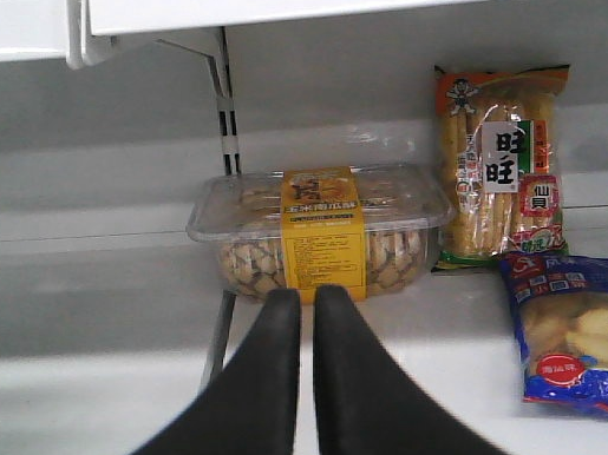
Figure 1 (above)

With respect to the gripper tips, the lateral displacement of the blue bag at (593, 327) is 211 millimetres to the right.
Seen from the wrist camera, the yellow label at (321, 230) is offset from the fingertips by 18 millimetres to the right.
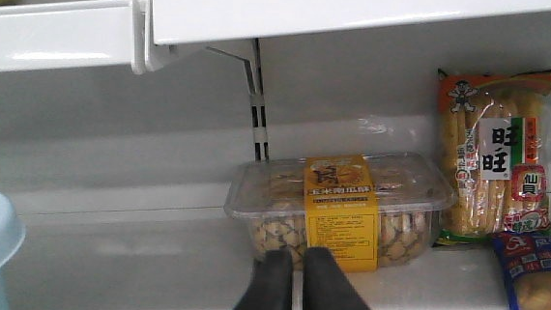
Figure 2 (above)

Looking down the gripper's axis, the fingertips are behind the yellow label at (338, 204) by 331 millimetres.
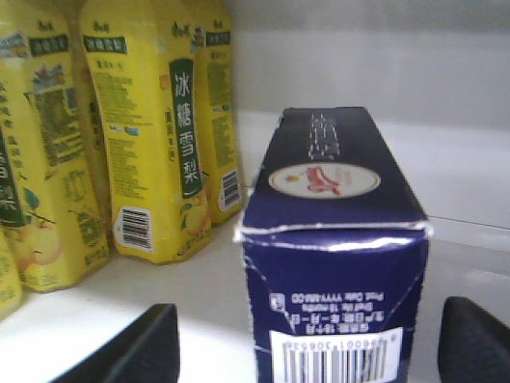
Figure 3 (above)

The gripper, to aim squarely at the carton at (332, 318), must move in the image up.
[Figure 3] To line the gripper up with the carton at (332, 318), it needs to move 5 millimetres to the right.
